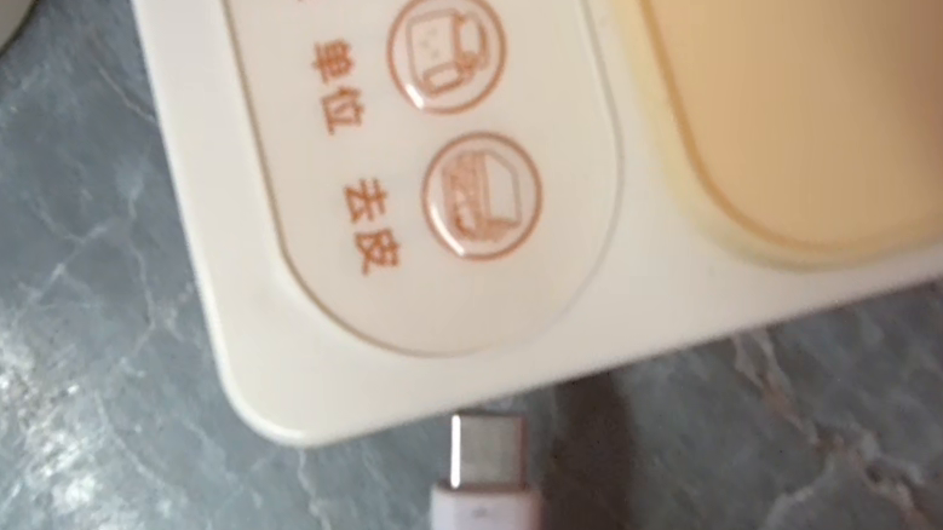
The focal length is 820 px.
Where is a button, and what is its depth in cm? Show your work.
Pixel: (450, 56)
Edge pixels: (392, 70), (502, 31)
Span in the image = √((502 − 392)² + (70 − 31)²) = 117 px
True span ≈ 1.2 cm
Distance = focal length × true span ÷ span in the image = 820 × 1.2 ÷ 117 = 8.4 cm
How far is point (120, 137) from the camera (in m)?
0.109
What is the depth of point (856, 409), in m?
0.100
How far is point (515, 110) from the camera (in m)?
0.085
